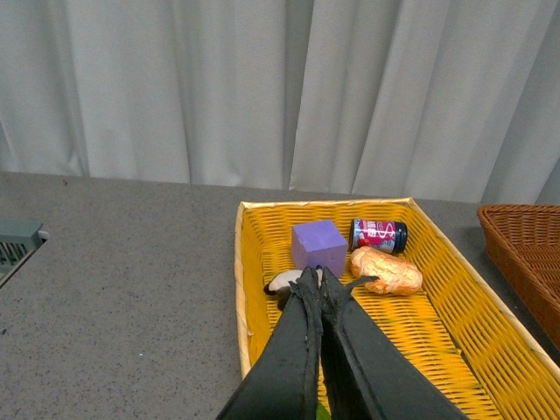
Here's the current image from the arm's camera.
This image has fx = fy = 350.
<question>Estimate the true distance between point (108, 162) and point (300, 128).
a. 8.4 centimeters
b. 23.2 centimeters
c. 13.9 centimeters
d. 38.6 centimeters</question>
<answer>d</answer>
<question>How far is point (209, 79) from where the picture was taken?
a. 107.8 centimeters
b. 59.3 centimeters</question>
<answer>b</answer>
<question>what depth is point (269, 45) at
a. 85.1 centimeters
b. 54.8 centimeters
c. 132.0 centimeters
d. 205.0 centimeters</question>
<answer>b</answer>
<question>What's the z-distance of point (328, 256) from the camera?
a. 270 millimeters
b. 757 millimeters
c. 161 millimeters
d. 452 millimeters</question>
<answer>d</answer>
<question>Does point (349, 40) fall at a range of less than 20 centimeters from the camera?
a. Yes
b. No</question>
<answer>b</answer>
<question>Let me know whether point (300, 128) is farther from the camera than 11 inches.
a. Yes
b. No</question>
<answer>a</answer>
